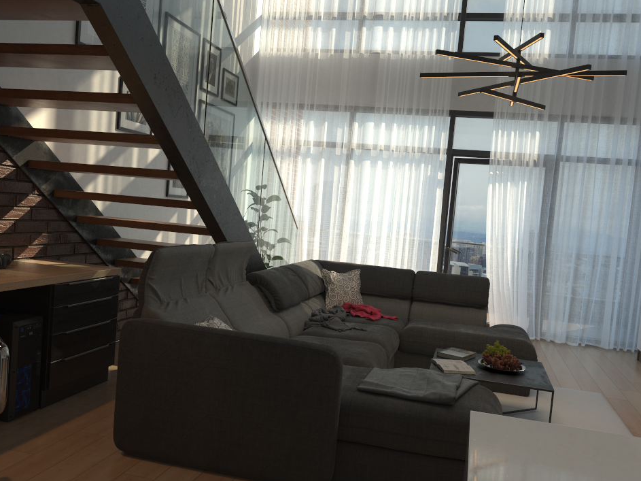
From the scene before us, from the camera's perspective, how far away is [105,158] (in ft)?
15.2

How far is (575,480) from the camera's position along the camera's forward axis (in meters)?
0.94

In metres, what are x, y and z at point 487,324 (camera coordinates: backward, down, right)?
(-7.02, 0.99, 1.96)

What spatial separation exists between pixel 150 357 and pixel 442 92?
5.01 metres

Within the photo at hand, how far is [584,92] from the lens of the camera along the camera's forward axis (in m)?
6.46

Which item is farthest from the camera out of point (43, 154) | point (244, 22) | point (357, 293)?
point (244, 22)

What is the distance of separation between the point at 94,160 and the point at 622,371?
4.88m

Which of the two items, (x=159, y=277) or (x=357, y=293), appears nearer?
(x=159, y=277)

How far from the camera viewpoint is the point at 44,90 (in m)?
3.22

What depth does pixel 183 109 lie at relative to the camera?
10.8 feet

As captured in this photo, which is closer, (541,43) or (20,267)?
(20,267)

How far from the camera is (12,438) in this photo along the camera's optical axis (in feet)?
9.66

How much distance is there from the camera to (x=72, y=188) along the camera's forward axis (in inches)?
169

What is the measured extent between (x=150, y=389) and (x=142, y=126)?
9.55ft

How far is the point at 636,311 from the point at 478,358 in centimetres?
324

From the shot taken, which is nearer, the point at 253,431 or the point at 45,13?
the point at 253,431

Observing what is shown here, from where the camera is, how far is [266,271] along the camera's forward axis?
4309 mm

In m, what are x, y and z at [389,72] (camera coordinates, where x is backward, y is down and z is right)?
(-7.01, -1.95, 0.80)

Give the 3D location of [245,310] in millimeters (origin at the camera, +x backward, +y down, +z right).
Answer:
(-3755, 436, -465)

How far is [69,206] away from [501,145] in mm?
4451

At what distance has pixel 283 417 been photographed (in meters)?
2.60

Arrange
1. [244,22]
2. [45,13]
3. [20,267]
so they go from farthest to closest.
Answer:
[244,22] → [20,267] → [45,13]

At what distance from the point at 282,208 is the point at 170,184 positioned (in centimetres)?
116
